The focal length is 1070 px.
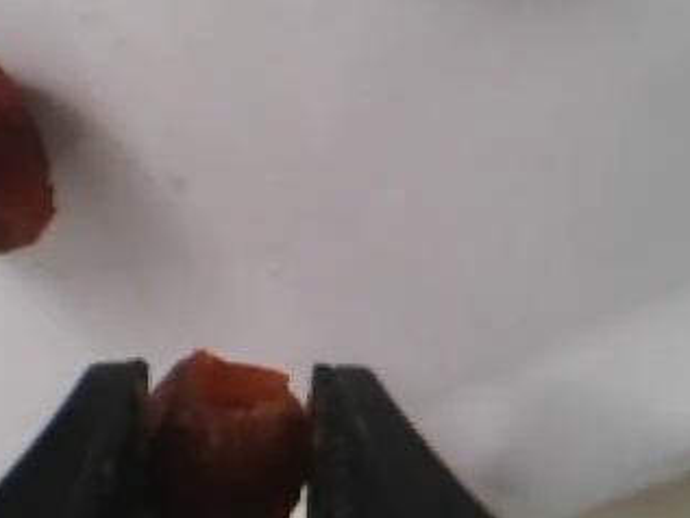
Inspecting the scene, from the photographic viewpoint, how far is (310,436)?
11.7cm

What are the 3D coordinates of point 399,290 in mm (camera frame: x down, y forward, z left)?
(4, 142, -7)

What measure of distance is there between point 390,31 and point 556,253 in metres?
0.037

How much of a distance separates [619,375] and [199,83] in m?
0.068

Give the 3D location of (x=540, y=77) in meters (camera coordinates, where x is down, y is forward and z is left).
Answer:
(-0.020, 0.121, -0.022)

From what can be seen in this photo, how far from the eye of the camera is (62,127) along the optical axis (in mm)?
127

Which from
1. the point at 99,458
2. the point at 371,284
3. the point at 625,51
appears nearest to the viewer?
the point at 99,458

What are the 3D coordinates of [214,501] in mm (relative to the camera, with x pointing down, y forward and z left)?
(25, 112, 13)

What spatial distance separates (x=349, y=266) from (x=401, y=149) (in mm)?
19

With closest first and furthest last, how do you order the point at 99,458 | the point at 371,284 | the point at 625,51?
the point at 99,458
the point at 625,51
the point at 371,284

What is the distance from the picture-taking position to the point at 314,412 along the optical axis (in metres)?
0.115

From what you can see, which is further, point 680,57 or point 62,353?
point 62,353

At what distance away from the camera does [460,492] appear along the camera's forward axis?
0.305 ft

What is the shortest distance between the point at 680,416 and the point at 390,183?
0.164 feet

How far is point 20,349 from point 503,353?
67 millimetres

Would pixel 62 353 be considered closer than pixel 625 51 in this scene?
No

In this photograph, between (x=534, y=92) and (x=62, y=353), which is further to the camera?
(x=62, y=353)

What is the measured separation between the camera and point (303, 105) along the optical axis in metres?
0.124

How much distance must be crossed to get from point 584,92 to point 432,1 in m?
0.020

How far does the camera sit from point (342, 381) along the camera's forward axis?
11.2cm

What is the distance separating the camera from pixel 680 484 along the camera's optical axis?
16.3cm

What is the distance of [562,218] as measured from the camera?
13.3cm

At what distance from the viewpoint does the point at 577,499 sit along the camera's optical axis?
0.156 meters
